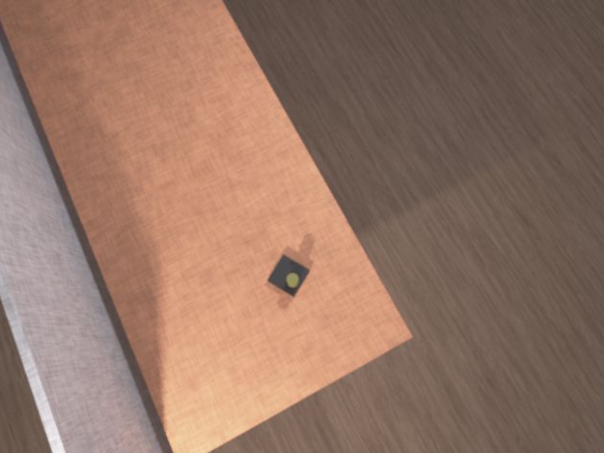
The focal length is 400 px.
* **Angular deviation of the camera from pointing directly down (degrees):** 15 degrees
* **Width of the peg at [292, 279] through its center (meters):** 0.032m
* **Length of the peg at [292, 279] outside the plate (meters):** 0.053m
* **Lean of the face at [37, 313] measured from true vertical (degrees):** 0 degrees
